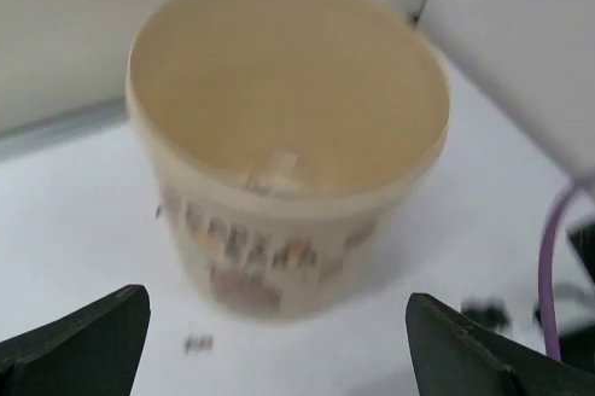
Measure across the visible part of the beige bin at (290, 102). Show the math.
Actual size ~ 22.5 cm
Edges: (159, 182), (445, 83)
Apparent size = sqrt((445 - 159)**2 + (182 - 83)**2) = 303 px
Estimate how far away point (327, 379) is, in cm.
48.0
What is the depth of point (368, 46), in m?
0.41
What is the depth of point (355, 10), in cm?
40.1
